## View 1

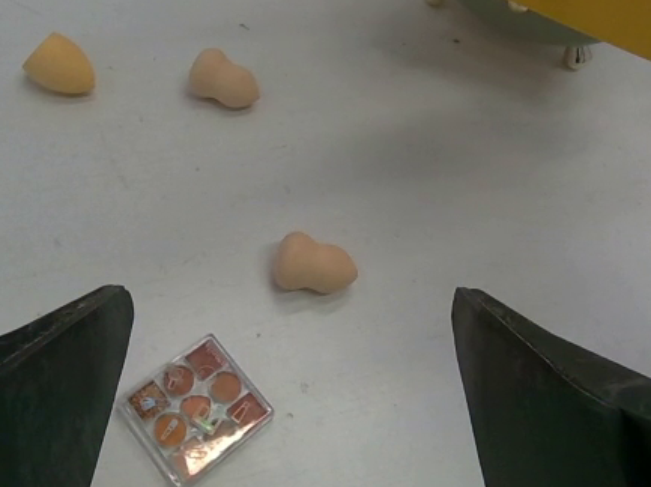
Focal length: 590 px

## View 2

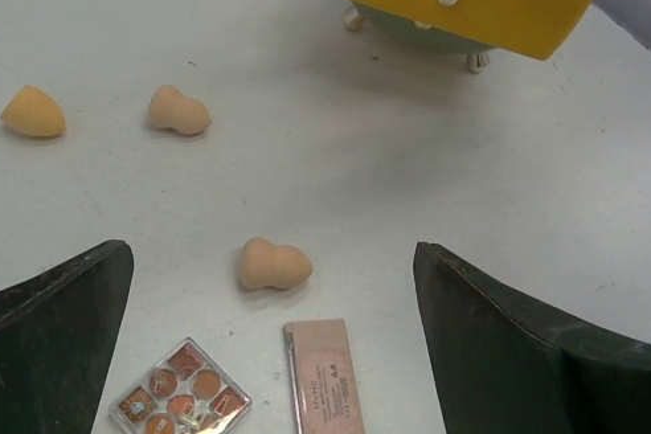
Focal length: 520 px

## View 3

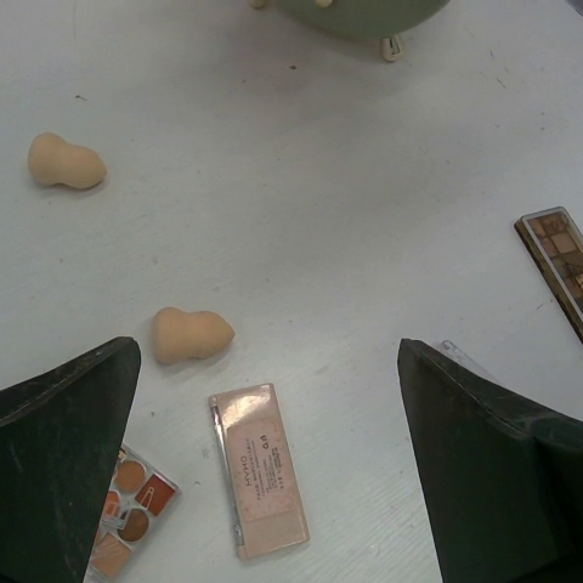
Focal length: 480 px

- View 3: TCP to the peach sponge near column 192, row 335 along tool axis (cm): 10
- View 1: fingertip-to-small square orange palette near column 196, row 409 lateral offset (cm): 6 left
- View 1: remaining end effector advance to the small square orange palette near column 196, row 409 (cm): 6
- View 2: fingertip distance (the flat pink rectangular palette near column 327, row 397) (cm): 24
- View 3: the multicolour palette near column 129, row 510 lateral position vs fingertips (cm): 9 left
